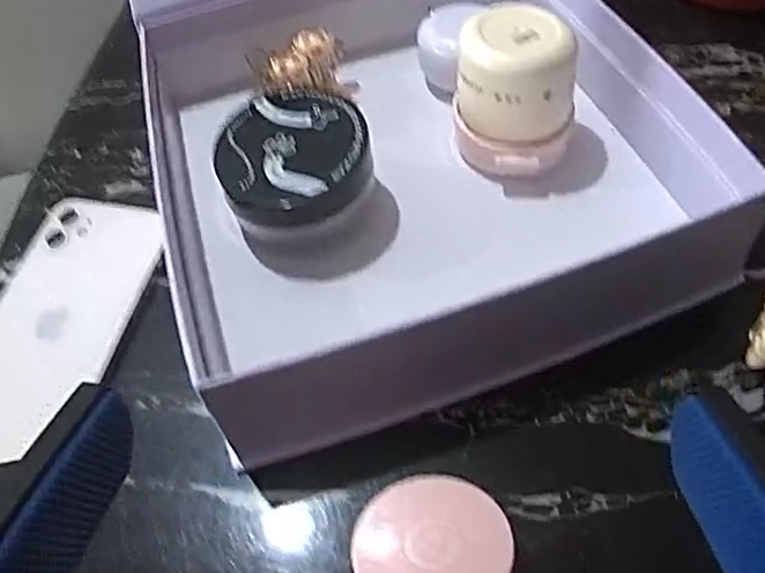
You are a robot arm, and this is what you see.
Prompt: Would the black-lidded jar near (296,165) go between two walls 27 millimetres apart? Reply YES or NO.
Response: NO

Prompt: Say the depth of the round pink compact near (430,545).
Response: roughly 197 millimetres

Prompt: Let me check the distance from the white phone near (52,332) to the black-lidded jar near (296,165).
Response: roughly 130 millimetres

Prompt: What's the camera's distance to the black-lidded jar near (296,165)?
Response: roughly 286 millimetres

